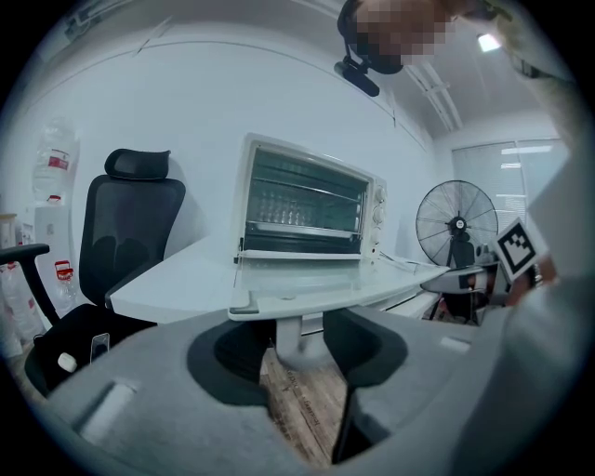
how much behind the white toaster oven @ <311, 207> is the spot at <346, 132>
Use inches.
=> 20.2 in
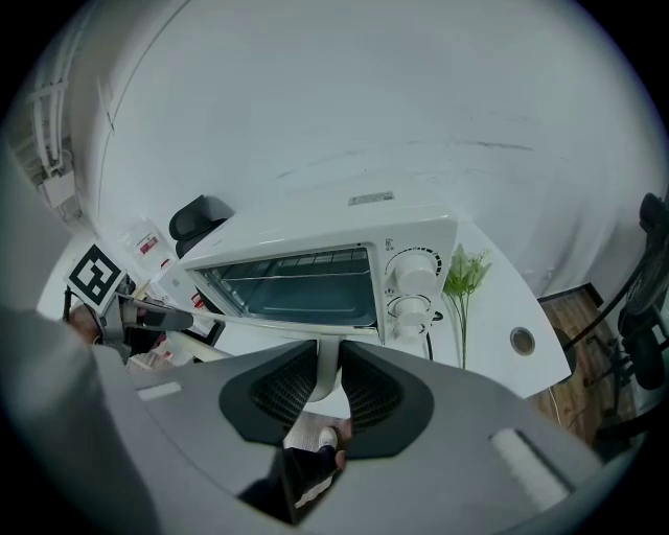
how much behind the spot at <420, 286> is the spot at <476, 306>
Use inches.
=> 5.5 in
